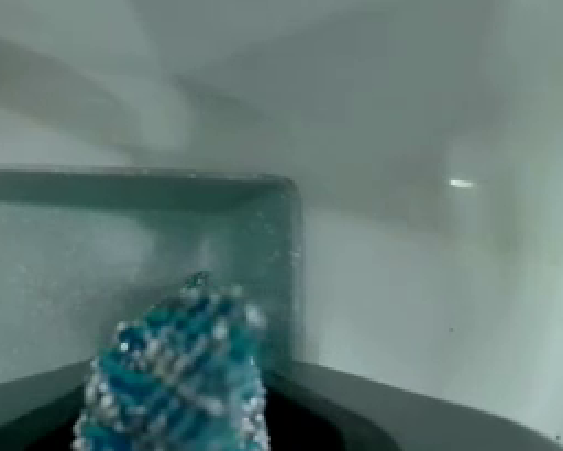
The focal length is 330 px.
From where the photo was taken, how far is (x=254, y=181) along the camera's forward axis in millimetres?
121

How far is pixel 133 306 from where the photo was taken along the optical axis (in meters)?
0.133

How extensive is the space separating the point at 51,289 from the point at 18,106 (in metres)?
0.107

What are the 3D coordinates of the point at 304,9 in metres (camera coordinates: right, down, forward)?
(0.008, -0.050, 0.071)

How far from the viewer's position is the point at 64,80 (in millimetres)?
129

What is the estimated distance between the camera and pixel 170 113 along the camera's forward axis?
13.0cm

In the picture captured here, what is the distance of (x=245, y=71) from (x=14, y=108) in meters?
0.144

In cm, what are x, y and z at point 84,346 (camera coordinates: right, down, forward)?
(-8.3, 5.5, 12.5)

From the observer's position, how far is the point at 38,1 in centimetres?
8.1

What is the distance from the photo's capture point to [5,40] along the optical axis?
109 mm

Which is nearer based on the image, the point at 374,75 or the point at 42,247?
the point at 374,75

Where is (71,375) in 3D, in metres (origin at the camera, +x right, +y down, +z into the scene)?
(-0.054, 0.042, 0.074)

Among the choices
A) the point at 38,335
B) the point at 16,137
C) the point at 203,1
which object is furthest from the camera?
the point at 16,137

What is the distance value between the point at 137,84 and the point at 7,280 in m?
0.110

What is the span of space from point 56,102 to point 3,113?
0.143ft

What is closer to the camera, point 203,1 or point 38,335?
point 203,1

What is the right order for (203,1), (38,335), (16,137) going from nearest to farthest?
1. (203,1)
2. (38,335)
3. (16,137)

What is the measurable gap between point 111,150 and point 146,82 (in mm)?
43

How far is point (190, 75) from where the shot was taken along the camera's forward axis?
0.362 ft

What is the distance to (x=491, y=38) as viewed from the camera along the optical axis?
6.6 cm

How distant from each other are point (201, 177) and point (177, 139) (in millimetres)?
31

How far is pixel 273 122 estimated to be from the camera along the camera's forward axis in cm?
11.8

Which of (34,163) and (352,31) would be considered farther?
(34,163)
